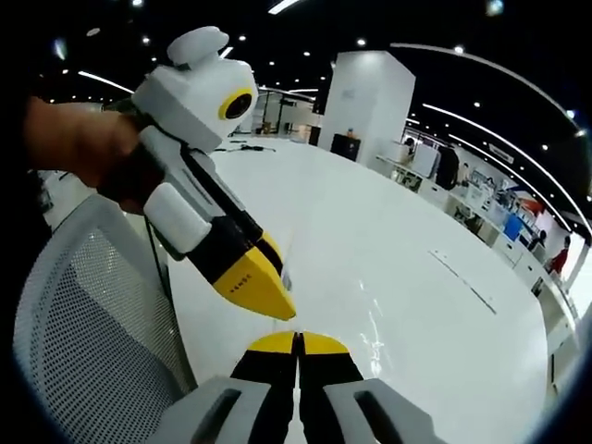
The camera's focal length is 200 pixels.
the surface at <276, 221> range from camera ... 43.4cm
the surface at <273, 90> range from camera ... 458.6cm
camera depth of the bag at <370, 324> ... 25.1cm
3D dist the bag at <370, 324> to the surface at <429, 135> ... 640.8cm
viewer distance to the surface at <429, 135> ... 420.6cm
